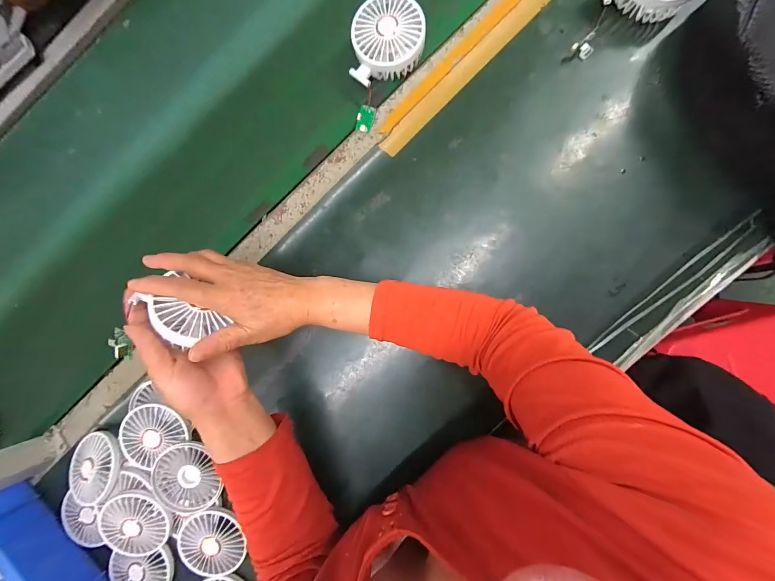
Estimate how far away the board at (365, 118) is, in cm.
43.0
